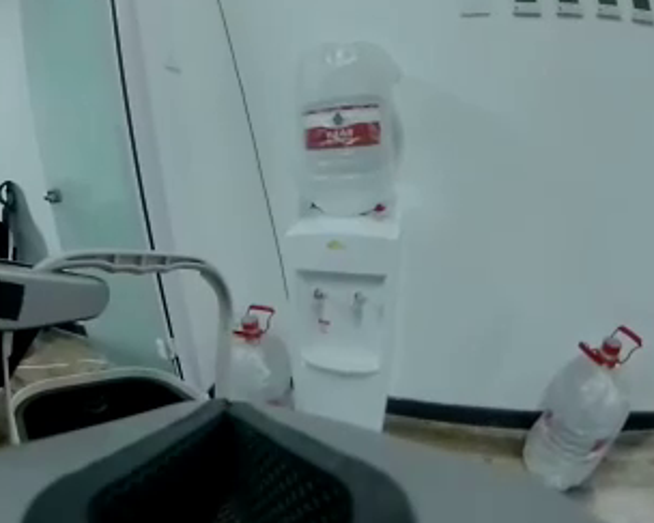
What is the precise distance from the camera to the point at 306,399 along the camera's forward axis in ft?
3.397

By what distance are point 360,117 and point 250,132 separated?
45.2 centimetres

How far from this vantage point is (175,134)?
3.228ft

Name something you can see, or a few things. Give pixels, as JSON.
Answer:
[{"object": "container", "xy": [80, 405]}]

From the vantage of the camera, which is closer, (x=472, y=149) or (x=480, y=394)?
(x=472, y=149)

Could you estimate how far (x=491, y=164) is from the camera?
0.929 meters

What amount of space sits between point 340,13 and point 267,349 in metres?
1.085

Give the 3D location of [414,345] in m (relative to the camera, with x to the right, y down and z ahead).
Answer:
(0.319, 0.299, 1.183)

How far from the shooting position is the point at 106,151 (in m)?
0.914

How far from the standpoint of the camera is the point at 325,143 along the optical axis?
776mm

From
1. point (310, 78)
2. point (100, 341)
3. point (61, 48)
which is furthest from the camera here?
point (100, 341)

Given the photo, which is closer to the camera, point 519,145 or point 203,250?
point 519,145

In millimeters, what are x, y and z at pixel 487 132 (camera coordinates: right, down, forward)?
(474, -361, 900)

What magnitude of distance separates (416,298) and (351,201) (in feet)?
1.473

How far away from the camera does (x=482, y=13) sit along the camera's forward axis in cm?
78.2

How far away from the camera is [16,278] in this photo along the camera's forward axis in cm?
11.0

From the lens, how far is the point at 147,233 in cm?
95.5

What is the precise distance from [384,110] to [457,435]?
1.170 metres
